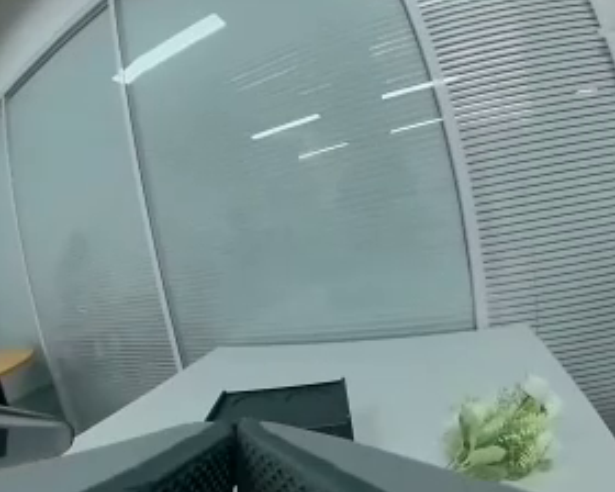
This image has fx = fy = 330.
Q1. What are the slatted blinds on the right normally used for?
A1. They are used to block light and give privacy.

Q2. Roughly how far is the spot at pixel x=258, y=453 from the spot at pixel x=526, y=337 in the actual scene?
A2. The spot at pixel x=526, y=337 lies at a distance from the spot at pixel x=258, y=453 of about 962 mm.

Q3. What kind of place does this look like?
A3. An office or meeting room

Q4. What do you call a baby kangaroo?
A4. A joey

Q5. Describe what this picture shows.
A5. A pale table holds a dark box-like object and a bunch of pale green and white flowers, with glass panels and slatted blinds behind it.

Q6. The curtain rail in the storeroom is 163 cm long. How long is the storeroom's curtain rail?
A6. The storeroom's curtain rail is 163 cm long.

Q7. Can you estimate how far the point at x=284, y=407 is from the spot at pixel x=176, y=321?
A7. From the spot at pixel x=176, y=321 to the point at x=284, y=407 it is 871 mm.

